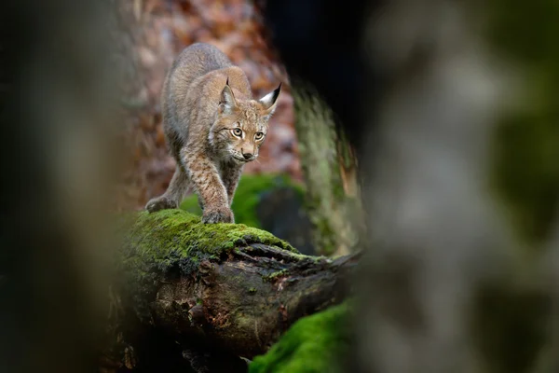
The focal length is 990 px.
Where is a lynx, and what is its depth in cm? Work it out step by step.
Pixel: (211, 129)
Edges: (205, 222), (214, 47)
Size in pixels = √((214 − 205)² + (222 − 47)²) = 175 px
Real size ≈ 62.8 cm
Depth = focal length × real size ÷ size in pixels = 990 × 62.8 ÷ 175 = 355.3 cm
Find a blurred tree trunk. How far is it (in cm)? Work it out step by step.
Pixel: (328, 175)
Edges: (307, 86), (345, 254)
Size in pixels = √((345 − 307)² + (254 − 86)²) = 172 px
Real size ≈ 67.4 cm
Depth = focal length × real size ÷ size in pixels = 990 × 67.4 ÷ 172 = 387.9 cm
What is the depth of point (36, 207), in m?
1.804
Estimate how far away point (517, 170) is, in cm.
173.1
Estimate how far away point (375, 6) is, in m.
1.800
